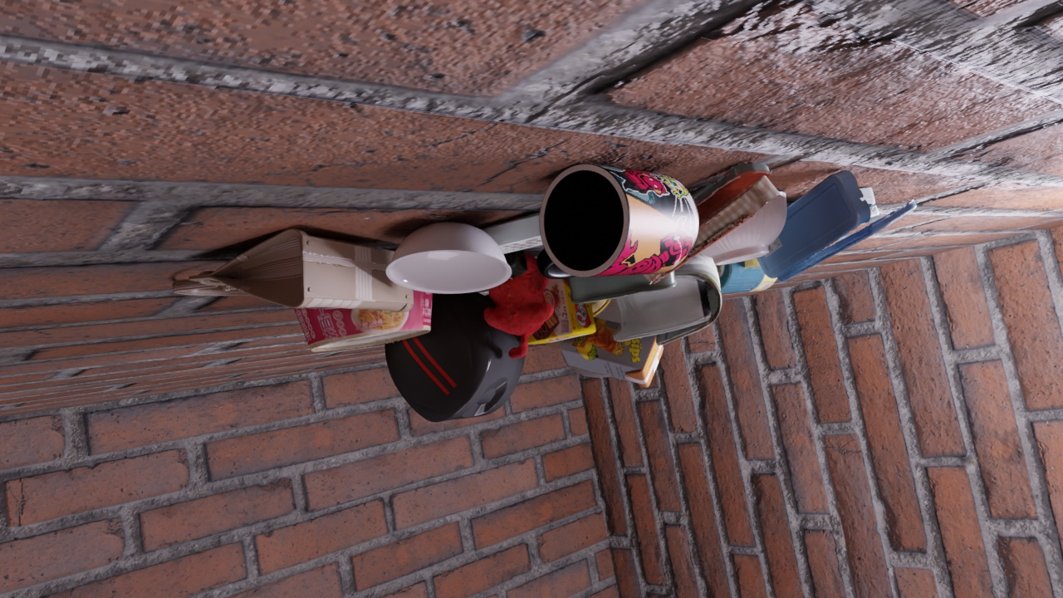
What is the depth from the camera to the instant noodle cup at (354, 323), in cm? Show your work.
Edges: (302, 331), (431, 313)
Actual size across the line of sight ≈ 15.0 cm
Size in pixels = √((431 - 302)² + (331 - 313)²) = 130 px
Focal length ≈ 760 px
Depth = focal length · actual size / size in pixels = 760 · 15.0 / 130 = 87.7 cm
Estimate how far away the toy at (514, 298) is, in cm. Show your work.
Edges: (529, 253), (512, 358)
Actual size across the line of sight ≈ 13.1 cm
Size in pixels = √((529 - 512)² + (358 - 253)²) = 106 px
Depth = focal length · actual size / size in pixels = 760 · 13.1 / 106 = 93.9 cm
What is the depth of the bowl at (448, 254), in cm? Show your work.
Edges: (386, 269), (511, 269)
Actual size across the line of sight ≈ 11.2 cm
Size in pixels = 511 - 386 = 125 px
Depth = focal length · actual size / size in pixels = 760 · 11.2 / 125 = 68.1 cm
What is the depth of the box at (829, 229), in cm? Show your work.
Edges: (779, 281), (913, 201)
Actual size across the line of sight ≈ 17.2 cm
Size in pixels = √((913 - 779)² + (281 - 201)²) = 156 px
Depth = focal length · actual size / size in pixels = 760 · 17.2 / 156 = 83.8 cm
